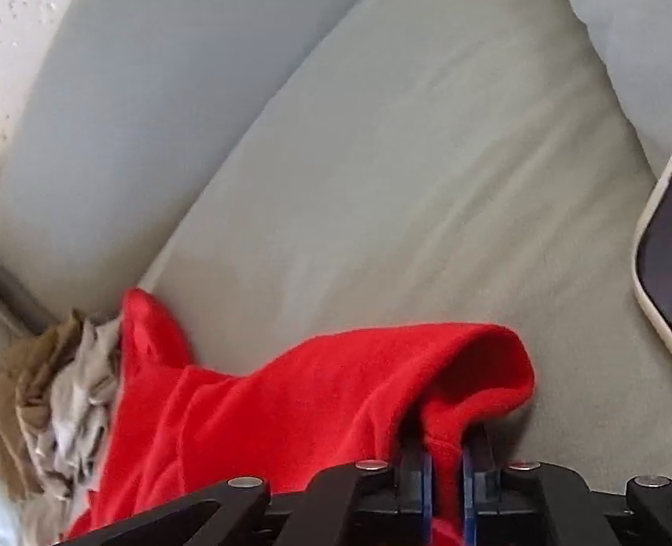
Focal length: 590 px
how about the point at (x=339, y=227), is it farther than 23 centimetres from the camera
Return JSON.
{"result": true}
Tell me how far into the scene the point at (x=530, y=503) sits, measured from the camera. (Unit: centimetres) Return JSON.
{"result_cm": 9.0}
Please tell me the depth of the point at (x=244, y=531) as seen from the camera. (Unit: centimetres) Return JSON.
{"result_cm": 7.8}
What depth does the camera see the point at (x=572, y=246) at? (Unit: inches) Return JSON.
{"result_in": 7.0}
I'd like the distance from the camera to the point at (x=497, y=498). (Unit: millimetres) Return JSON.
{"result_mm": 94}
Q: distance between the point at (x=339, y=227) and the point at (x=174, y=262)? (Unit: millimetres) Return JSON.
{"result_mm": 304}
